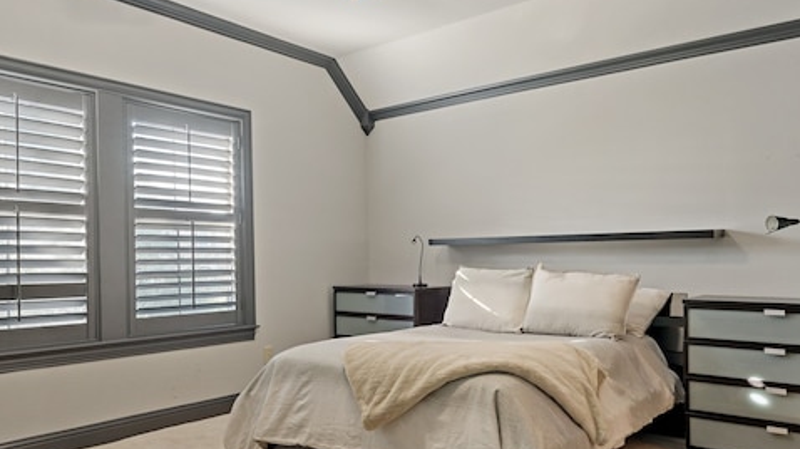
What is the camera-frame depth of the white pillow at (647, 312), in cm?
354.7
